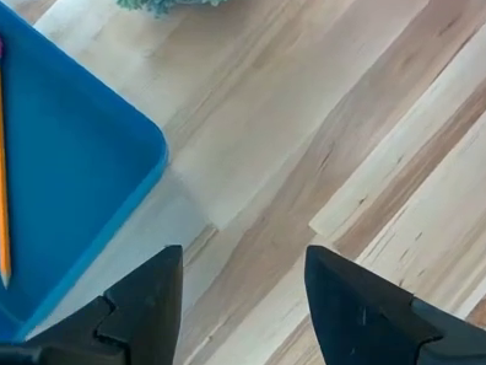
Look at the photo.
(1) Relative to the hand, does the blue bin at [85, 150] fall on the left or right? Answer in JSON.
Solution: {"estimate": "left"}
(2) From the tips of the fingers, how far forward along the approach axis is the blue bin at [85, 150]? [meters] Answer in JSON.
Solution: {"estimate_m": 0.207}
